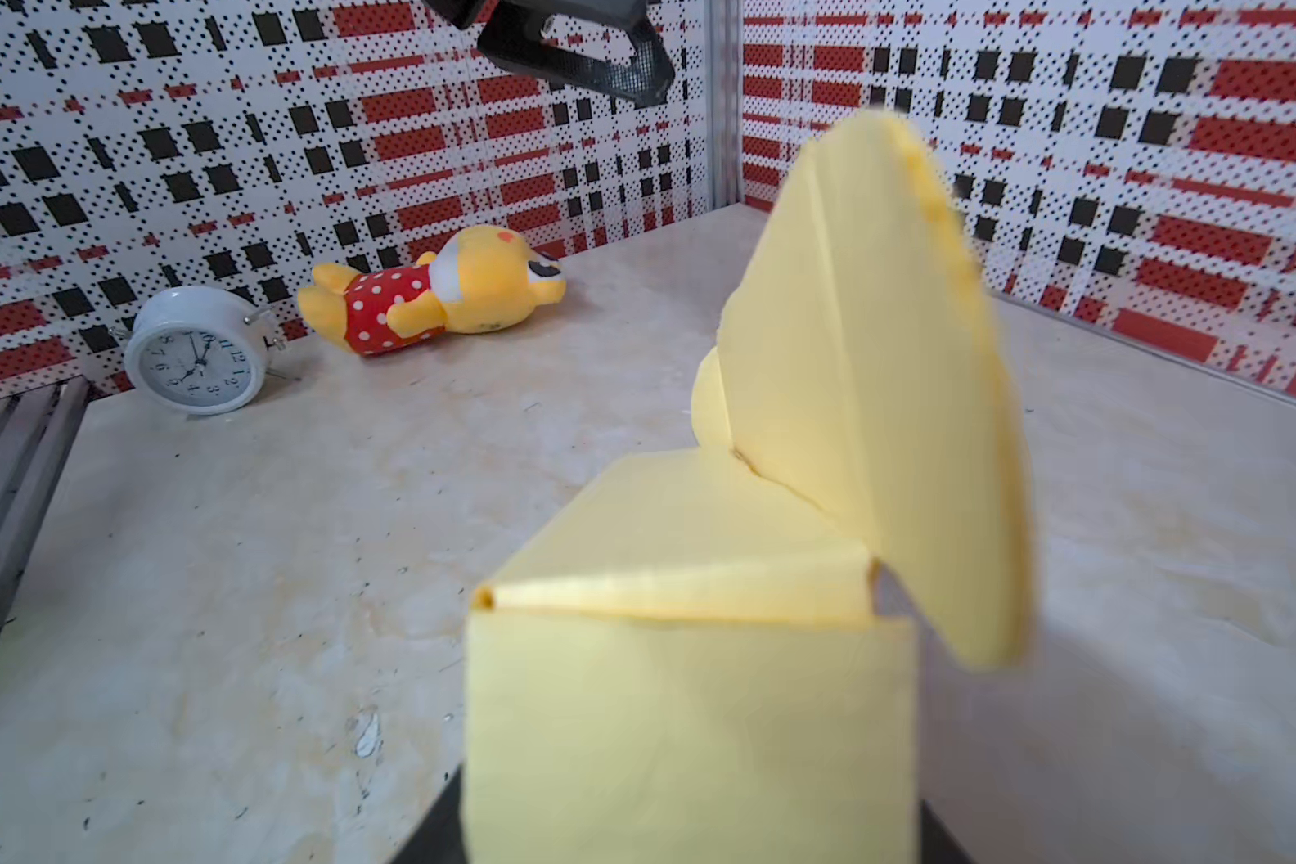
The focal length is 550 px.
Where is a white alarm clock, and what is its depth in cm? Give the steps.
Position in the image: (202, 339)
Edge pixels: (177, 408), (225, 291)
Apparent size = √((225 - 177)² + (408 - 291)²) = 126 px
Real size ≈ 9.5 cm
Distance = focal length × real size / apparent size = 550 × 9.5 / 126 = 41.5 cm
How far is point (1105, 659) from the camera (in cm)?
24.0
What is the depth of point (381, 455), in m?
0.38
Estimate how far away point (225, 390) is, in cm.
43.4
